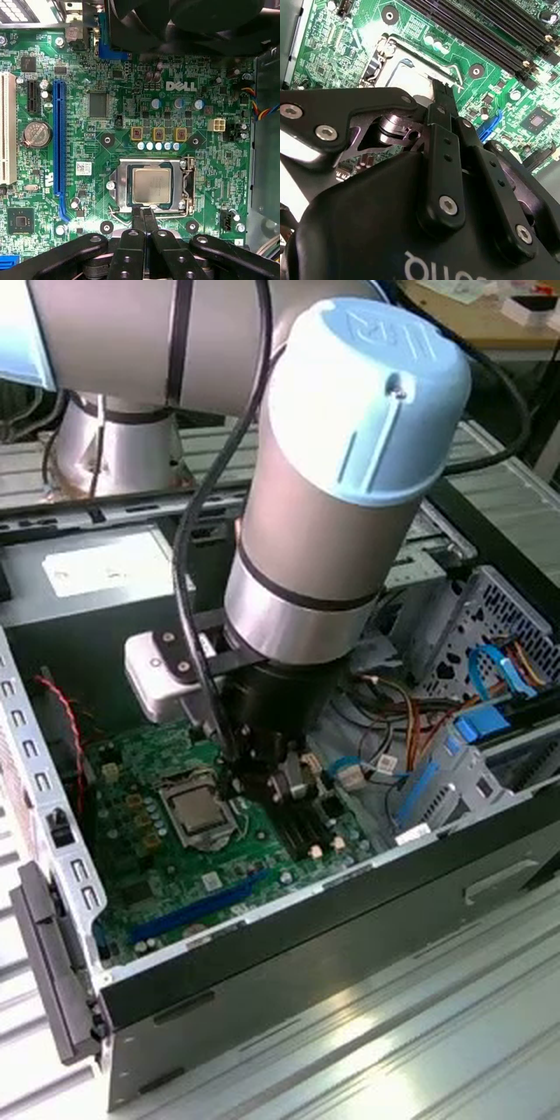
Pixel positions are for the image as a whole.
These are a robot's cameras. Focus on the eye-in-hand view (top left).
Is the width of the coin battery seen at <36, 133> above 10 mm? yes
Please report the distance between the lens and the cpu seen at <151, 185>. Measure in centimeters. 19.3 cm
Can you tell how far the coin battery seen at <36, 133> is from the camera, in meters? 0.185 m
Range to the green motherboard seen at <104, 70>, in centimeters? 19.1 cm
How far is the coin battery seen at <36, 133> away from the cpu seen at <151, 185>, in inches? 4.0 in
